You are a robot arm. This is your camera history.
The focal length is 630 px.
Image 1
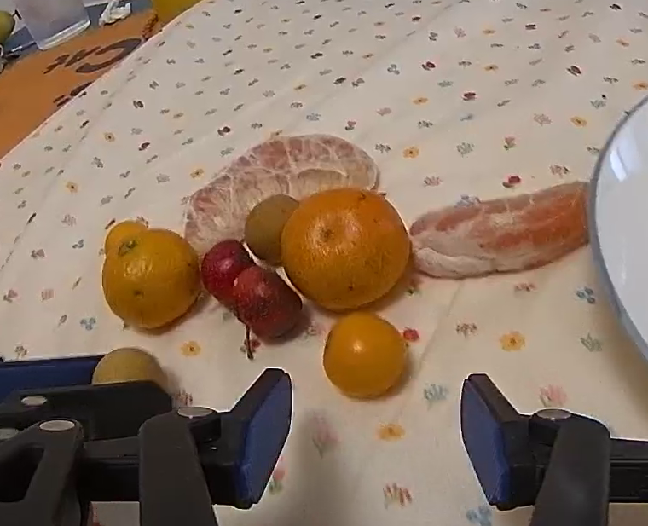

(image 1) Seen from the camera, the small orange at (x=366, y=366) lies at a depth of 186 mm.
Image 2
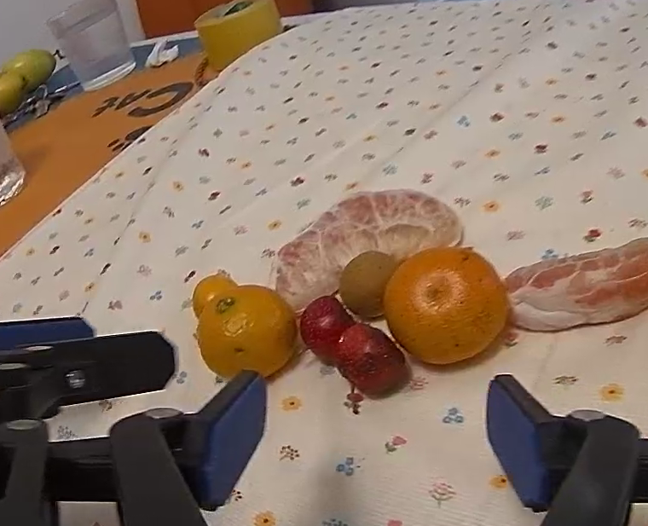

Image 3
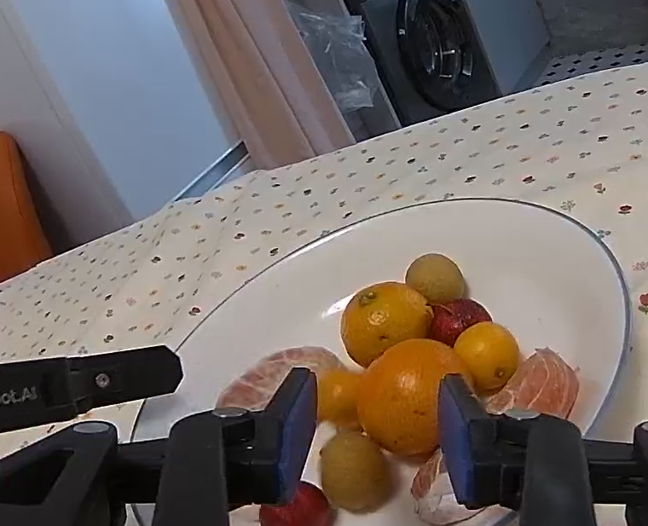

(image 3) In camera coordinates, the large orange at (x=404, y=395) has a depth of 206 mm.
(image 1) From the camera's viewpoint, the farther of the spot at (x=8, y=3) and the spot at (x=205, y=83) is the spot at (x=8, y=3).
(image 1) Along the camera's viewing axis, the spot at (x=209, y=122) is 367 mm out.
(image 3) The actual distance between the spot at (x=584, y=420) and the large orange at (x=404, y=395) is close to 61 mm.
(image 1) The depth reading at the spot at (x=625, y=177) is 187 mm.
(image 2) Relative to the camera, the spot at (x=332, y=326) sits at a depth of 236 mm.
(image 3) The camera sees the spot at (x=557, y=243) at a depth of 246 mm.
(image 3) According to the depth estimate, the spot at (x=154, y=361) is 216 mm from the camera.
